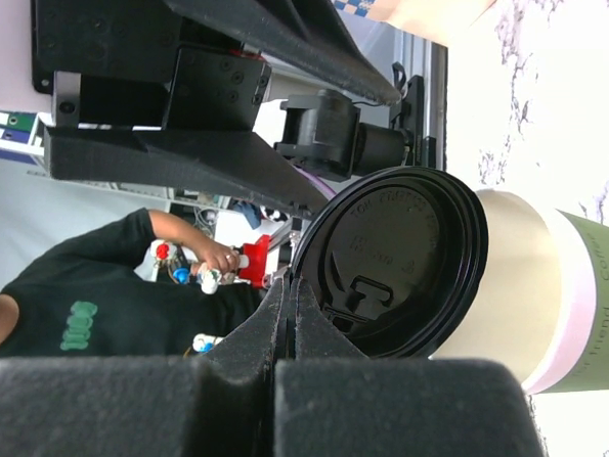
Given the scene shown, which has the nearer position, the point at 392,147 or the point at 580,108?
the point at 580,108

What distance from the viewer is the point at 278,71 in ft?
1.55

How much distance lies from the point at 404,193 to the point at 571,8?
24.4cm

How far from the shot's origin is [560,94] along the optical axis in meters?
0.28

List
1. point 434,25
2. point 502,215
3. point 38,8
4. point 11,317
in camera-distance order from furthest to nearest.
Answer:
point 11,317 > point 434,25 > point 502,215 > point 38,8

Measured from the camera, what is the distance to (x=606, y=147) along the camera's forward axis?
0.776 feet

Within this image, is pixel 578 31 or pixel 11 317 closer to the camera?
pixel 578 31

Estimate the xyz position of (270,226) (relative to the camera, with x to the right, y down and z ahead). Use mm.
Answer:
(-198, -12, 2372)

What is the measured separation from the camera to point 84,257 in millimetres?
1064

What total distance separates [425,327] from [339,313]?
0.128ft

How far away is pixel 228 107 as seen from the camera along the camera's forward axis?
0.670ft

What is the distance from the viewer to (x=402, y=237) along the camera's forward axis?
160 millimetres

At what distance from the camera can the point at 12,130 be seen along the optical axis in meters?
1.90

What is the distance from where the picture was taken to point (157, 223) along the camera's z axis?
4.067 ft

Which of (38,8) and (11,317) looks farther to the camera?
(11,317)

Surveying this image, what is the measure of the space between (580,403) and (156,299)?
1.04 metres

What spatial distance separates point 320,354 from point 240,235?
95.51 inches

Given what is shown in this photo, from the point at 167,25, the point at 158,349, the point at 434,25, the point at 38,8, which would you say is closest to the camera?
the point at 38,8

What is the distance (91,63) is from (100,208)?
239.4 centimetres

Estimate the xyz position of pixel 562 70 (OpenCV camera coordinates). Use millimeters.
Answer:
(181, -112, 277)

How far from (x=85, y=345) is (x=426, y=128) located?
3.163 ft

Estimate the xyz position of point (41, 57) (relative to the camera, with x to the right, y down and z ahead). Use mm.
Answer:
(-96, -63, 147)

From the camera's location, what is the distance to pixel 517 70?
323 millimetres
